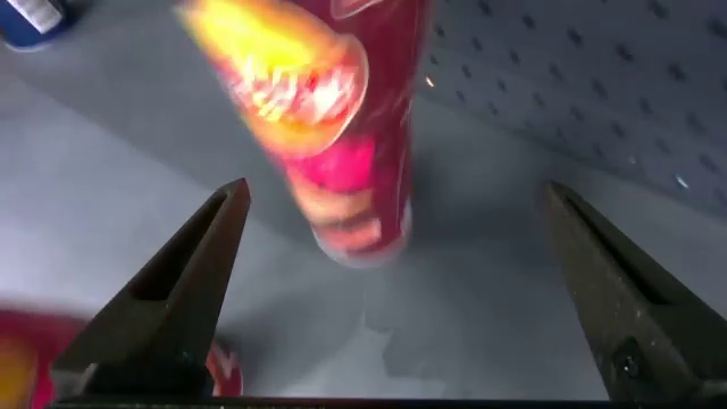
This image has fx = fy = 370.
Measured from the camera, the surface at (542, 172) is 26.4 cm away.
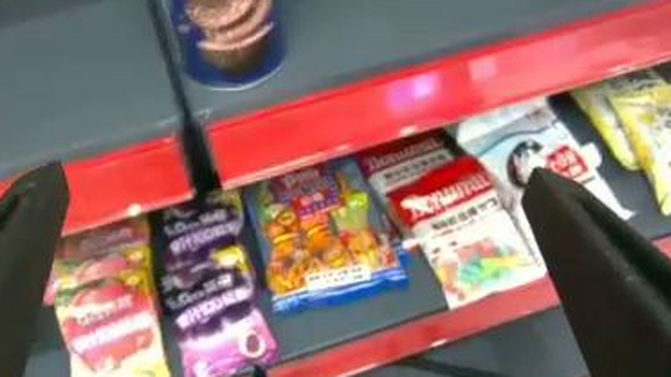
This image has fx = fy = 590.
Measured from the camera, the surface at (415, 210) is 74.4 cm away.
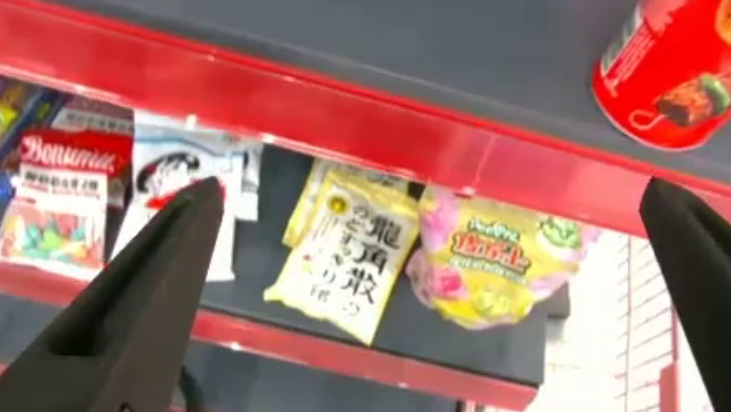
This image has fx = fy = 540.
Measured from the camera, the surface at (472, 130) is 26.3 cm away.
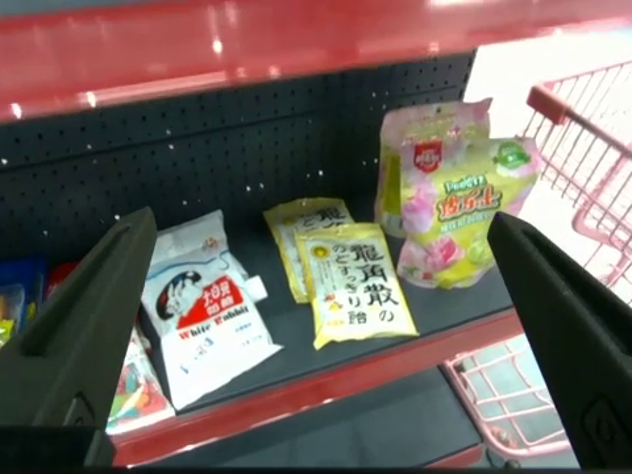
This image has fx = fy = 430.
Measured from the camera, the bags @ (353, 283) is 57.7 cm away.
